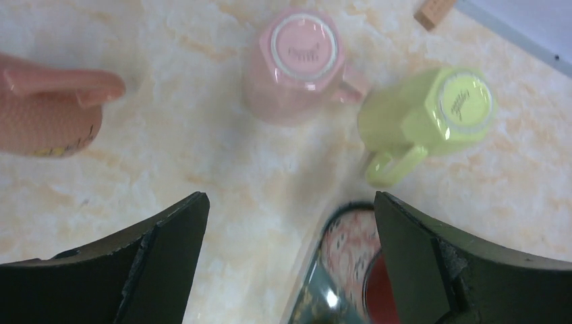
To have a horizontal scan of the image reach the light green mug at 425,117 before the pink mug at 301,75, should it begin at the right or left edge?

right

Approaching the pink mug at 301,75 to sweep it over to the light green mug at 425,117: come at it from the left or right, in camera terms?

left

